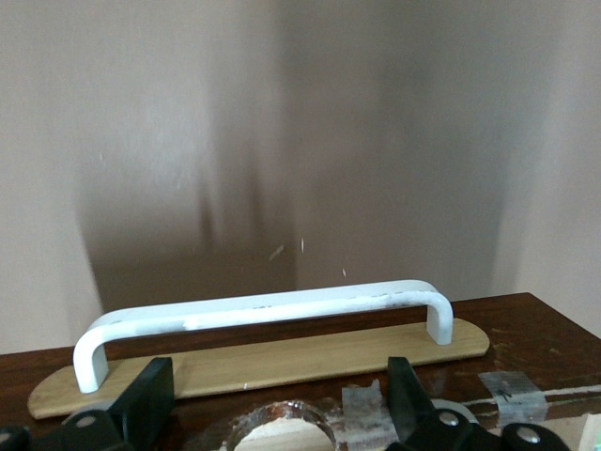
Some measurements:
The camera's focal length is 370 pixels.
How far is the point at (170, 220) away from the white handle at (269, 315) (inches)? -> 6.6 in
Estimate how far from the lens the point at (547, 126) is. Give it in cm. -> 31.3 cm
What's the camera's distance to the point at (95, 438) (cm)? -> 9.6 cm
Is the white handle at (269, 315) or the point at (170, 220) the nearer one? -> the white handle at (269, 315)
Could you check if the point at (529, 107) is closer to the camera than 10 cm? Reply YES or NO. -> NO
